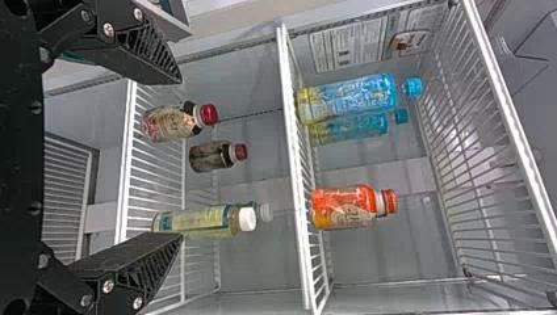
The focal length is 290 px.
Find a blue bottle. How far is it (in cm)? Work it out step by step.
Location: (344, 127)
Edges: (311, 134), (408, 118)
Apparent span = √((408 − 311)² + (134 − 118)²) = 98 px
Actual span ≈ 19.7 cm
Depth = focal length × actual span / apparent span = 290 × 19.7 / 98 = 58.3 cm
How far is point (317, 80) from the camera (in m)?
0.67
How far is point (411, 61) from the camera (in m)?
0.63
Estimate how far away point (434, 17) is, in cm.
50.8
